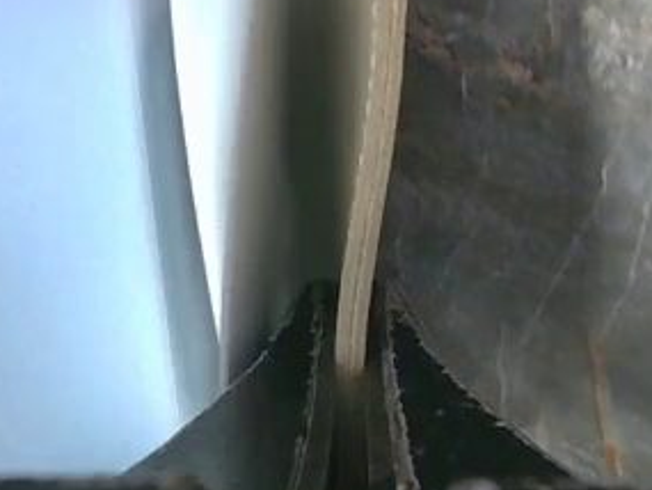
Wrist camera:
The spot at pixel (586, 19): more than 18 cm from the lens or not? Reply YES or NO.
NO.
What's the 3D distance the spot at pixel (223, 188) to the spot at pixel (126, 342) in centimeters? Use a full sentence.
As the crow flies, the spot at pixel (223, 188) to the spot at pixel (126, 342) is 2.9 cm.
How far do you reckon the spot at pixel (586, 19) is from the spot at pixel (218, 255) in centimeters? Use a full sentence.
The Euclidean distance from the spot at pixel (586, 19) to the spot at pixel (218, 255) measures 6.7 cm.
Estimate how far from the lens the spot at pixel (126, 342) is. [centimeters] Use a full sentence.
Along the camera's viewing axis, the spot at pixel (126, 342) is 16.0 cm out.
What's the camera depth reading for the spot at pixel (449, 56) in centimeters? Use a full sentence.
The depth of the spot at pixel (449, 56) is 15.4 cm.
Could you estimate how far the spot at pixel (616, 111) is from the camera in centimeters? Use a full sentence.
The spot at pixel (616, 111) sits 14.1 cm from the camera.
Between the spot at pixel (296, 12) and the spot at pixel (616, 111), how far is it in centimeters? Use a full sentence.
Taking depth into account, the spot at pixel (616, 111) and the spot at pixel (296, 12) are 4.8 cm apart.
